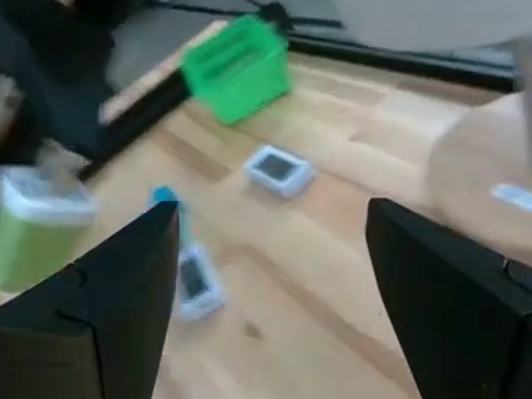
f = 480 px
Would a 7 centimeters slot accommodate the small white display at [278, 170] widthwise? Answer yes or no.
yes

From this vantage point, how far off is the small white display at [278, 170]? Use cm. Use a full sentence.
The image puts the small white display at [278, 170] at a depth of 43.6 centimeters.

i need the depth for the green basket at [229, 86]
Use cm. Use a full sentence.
The depth of the green basket at [229, 86] is 53.5 centimeters.

